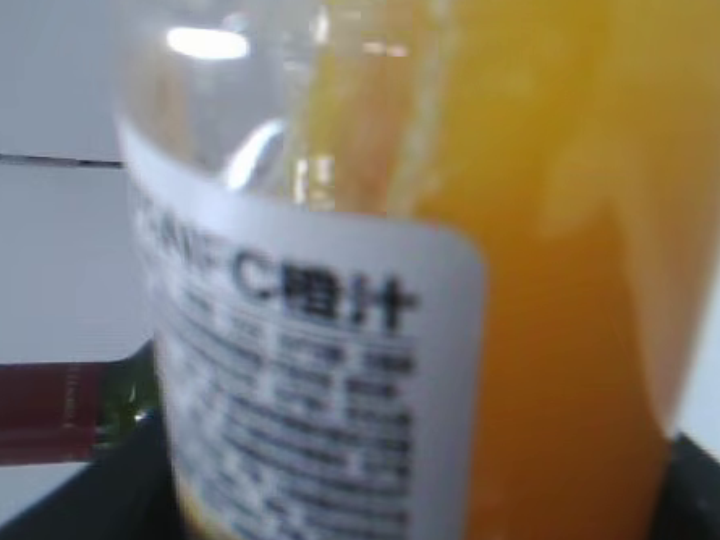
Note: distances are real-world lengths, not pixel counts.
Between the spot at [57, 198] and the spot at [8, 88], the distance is 2 in.
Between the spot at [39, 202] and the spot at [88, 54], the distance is 3 in.
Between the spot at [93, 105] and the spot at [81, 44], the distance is 1 in.
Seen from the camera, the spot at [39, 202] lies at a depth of 15 in.
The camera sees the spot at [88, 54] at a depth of 14 in.
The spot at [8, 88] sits 14 in from the camera.
